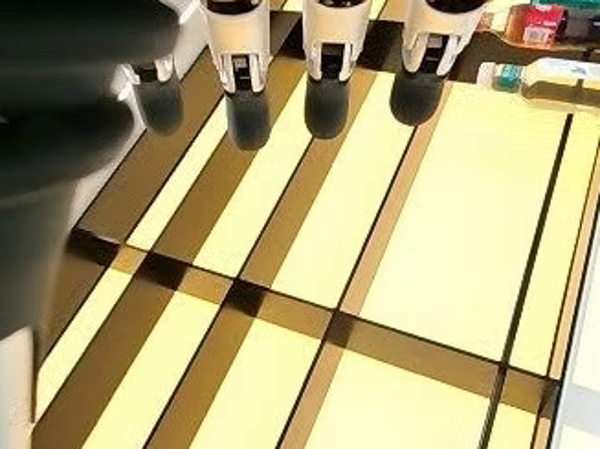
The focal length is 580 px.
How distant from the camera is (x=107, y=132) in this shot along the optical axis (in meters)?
0.063

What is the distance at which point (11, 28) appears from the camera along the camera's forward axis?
0.174 ft

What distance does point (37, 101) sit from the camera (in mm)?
58

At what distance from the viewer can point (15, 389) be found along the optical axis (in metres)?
0.068

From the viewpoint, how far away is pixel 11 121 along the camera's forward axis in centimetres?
5.6

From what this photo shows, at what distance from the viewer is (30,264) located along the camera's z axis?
0.206 ft

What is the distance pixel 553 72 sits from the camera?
0.828 meters

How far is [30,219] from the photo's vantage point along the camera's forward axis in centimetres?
6.0

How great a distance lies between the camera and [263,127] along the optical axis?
0.172 metres
